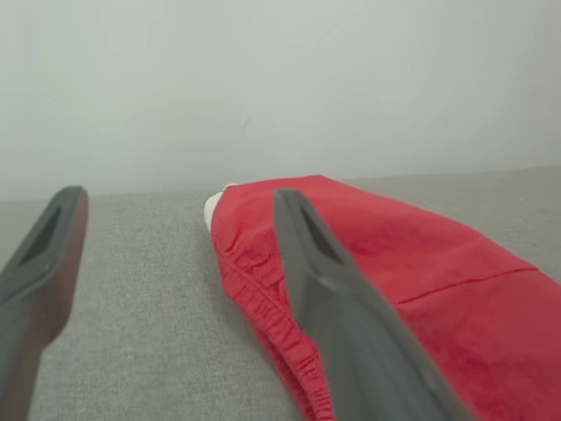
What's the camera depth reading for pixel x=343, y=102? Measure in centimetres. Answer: 64.1 cm
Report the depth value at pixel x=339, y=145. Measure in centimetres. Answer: 67.2 cm
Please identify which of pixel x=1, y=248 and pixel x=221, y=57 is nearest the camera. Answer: Pixel x=1, y=248
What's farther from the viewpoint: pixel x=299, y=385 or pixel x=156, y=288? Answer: Pixel x=156, y=288
